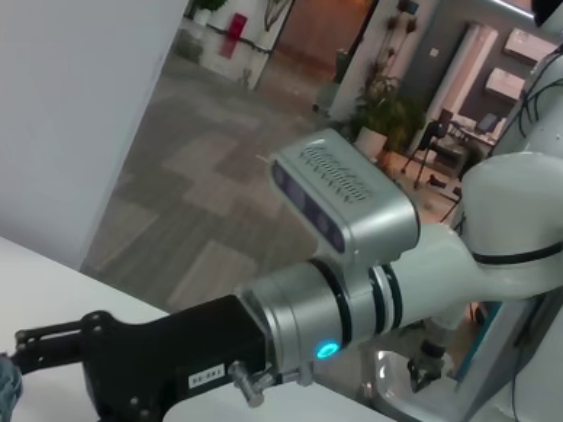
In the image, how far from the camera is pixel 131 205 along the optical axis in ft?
10.733

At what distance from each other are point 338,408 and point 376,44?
16.915 ft

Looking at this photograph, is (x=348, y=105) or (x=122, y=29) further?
(x=348, y=105)

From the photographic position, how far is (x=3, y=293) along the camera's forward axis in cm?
66.6

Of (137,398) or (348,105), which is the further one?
(348,105)

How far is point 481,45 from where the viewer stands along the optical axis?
5339 mm

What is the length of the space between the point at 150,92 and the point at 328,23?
5.309 m

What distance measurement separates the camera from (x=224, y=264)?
3.081 meters

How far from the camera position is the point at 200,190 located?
3.841 metres

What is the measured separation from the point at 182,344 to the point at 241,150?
4567mm

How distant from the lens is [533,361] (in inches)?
81.05

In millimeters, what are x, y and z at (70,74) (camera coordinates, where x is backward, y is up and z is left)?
(-762, 118, 182)

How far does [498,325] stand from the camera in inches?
82.40

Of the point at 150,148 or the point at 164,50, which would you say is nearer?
the point at 164,50

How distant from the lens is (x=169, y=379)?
45.2 centimetres

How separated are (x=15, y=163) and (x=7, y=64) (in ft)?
0.283

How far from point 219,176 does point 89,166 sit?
346.5 cm

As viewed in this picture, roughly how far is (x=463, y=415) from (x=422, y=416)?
0.388 feet

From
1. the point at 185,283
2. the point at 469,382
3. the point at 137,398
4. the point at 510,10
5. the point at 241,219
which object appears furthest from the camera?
the point at 510,10

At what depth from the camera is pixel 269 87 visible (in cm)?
607.0

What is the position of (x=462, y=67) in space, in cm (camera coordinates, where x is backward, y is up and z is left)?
(-540.8, 86.1, -108.1)

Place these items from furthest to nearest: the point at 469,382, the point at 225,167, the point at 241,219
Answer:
the point at 225,167, the point at 241,219, the point at 469,382

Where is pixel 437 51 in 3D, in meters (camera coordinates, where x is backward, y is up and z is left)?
(-5.594, 0.991, -0.966)
